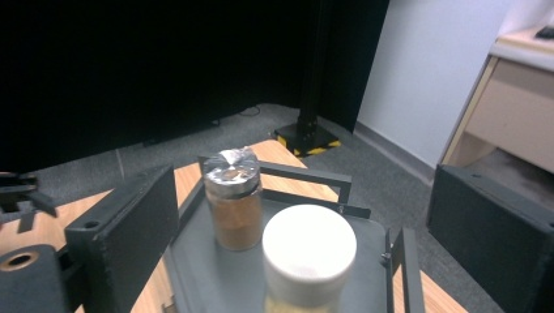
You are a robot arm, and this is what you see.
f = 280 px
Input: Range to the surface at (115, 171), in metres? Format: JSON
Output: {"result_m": 1.48}
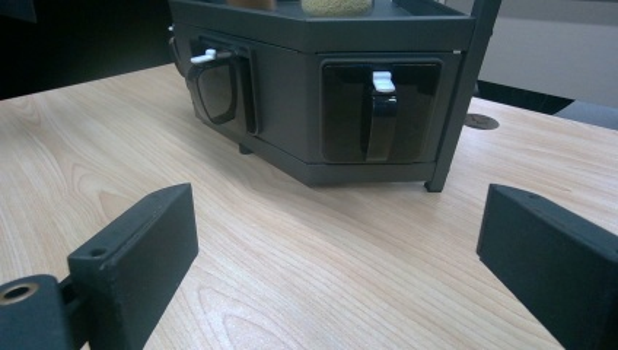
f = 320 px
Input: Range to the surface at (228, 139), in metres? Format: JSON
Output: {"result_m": 0.40}
